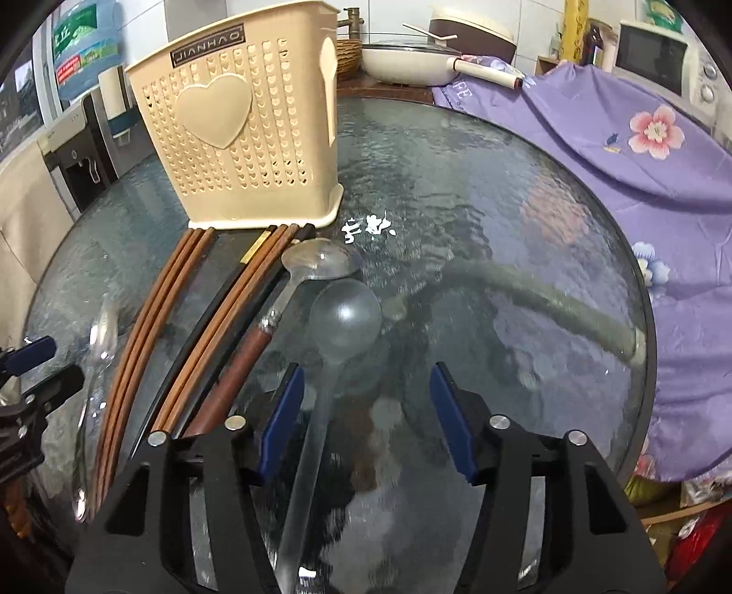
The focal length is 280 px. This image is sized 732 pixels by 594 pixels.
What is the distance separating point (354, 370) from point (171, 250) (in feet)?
0.609

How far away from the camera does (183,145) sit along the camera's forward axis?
0.470 feet

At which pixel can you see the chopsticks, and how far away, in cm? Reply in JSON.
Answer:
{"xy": [155, 315], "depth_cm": 14.7}

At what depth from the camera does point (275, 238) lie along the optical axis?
0.183 meters

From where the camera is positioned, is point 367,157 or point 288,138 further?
point 367,157

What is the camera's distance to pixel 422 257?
7.09 inches

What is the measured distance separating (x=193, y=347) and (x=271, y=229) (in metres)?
0.099

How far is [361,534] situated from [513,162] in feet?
1.251

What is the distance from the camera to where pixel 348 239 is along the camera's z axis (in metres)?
0.192

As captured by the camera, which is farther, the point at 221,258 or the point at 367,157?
the point at 367,157

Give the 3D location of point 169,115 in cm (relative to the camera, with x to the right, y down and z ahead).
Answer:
(-12.9, -11.8, 12.2)

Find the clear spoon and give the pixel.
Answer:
(341,322)

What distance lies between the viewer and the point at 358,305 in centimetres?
14.2

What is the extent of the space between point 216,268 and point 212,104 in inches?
4.36

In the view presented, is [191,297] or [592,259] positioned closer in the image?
[191,297]

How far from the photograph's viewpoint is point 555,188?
25.5 cm

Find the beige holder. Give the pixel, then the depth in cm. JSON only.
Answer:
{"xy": [242, 133], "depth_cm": 14.0}

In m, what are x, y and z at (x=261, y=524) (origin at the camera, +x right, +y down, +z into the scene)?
(-0.044, 0.098, 0.084)

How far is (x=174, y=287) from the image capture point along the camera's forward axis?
15.9 centimetres

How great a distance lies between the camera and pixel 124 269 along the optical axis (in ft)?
0.601
